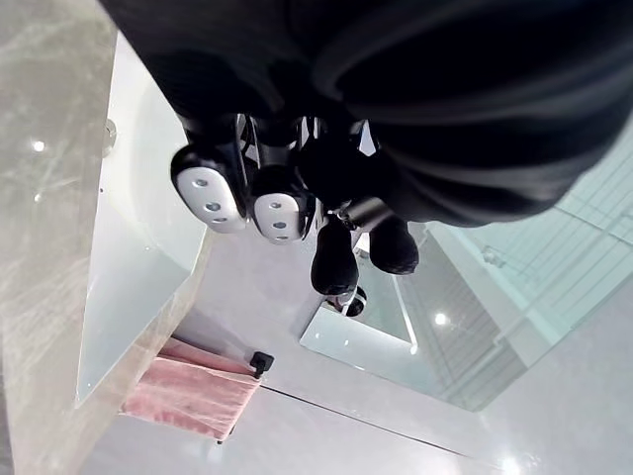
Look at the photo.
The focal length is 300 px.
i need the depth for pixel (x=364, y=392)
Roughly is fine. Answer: I'd say 86 cm.
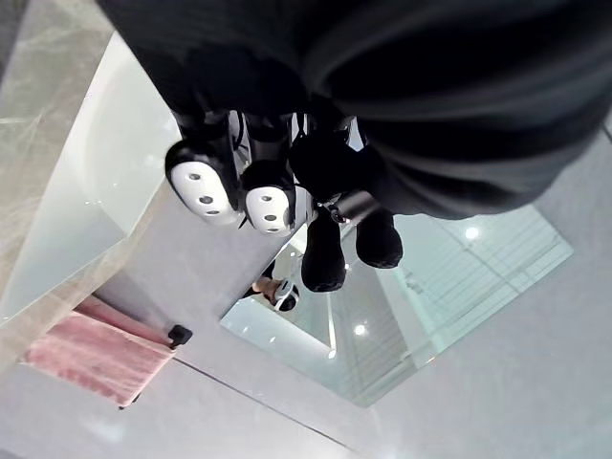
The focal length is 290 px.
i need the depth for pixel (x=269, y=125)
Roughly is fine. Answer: I'd say 8 cm.
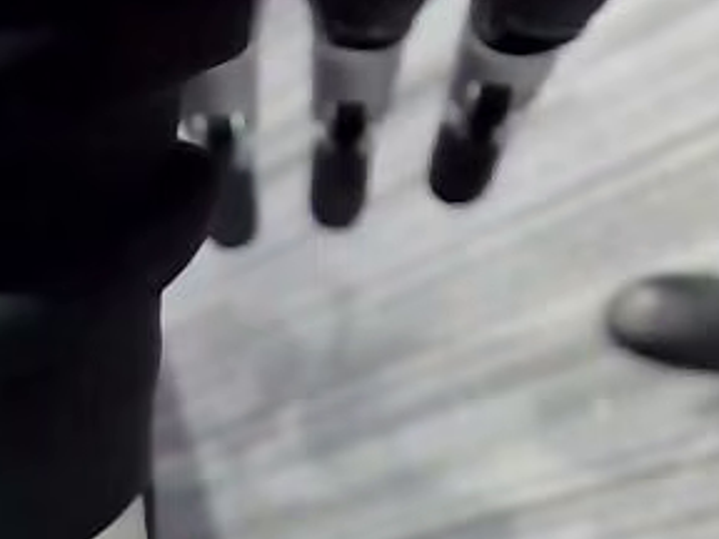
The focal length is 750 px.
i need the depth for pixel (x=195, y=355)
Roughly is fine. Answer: I'd say 61 cm.
